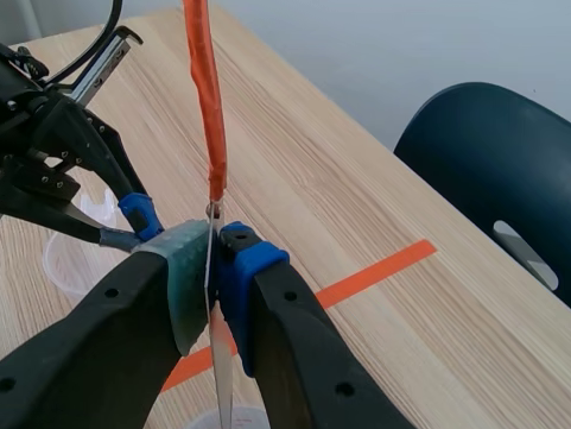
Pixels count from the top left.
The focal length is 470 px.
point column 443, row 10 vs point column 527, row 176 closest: point column 527, row 176
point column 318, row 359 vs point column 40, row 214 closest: point column 318, row 359
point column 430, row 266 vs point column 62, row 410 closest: point column 62, row 410
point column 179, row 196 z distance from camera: 54.6 centimetres
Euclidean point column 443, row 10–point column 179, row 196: 65.3 centimetres
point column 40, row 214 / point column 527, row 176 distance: 52.3 centimetres
